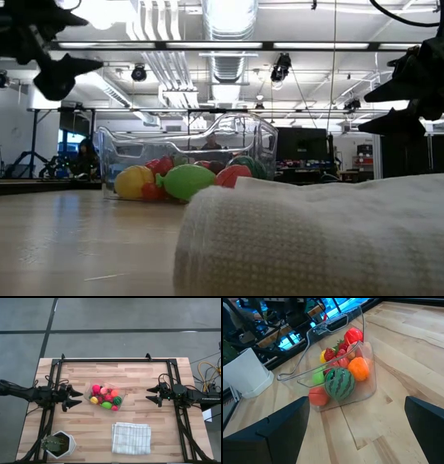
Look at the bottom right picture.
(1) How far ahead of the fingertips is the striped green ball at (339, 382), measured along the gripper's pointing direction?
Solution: about 16.9 centimetres
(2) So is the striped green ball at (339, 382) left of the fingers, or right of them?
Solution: left
